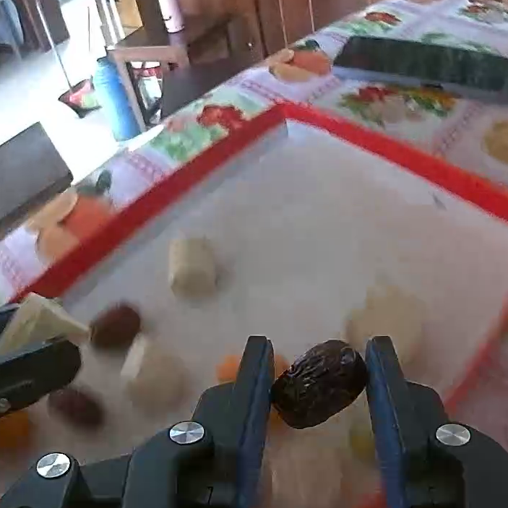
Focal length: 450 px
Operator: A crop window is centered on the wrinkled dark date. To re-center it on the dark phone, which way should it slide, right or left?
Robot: right
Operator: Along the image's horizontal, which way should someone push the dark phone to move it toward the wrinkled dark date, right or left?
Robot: left
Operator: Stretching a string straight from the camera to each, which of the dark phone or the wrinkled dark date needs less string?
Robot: the wrinkled dark date
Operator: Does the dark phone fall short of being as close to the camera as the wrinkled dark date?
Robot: yes
